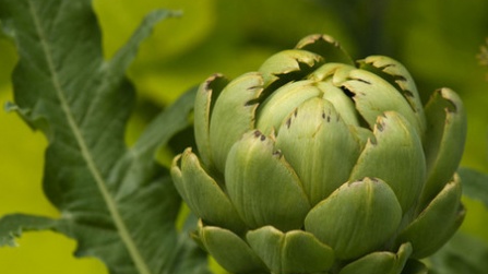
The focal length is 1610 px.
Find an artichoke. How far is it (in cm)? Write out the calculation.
Position in the image: (322, 173)
Endpoints: (176, 186), (460, 159)
Size in the image = sqrt((460 - 176)^2 + (186 - 159)^2) = 285 px
True size: about 9.4 cm
Distance from the camera = focal length * true size / size in the image = 1610 * 9.4 / 285 = 53.1 cm
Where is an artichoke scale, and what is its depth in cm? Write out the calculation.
Position in the image: (443, 139)
Endpoints: (428, 200), (450, 90)
Size in the image = sqrt((450 - 428)^2 + (200 - 90)^2) = 112 px
True size: about 3.8 cm
Distance from the camera = focal length * true size / size in the image = 1610 * 3.8 / 112 = 54.6 cm
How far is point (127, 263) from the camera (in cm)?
68.6
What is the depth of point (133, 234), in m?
0.688
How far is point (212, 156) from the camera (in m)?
0.551
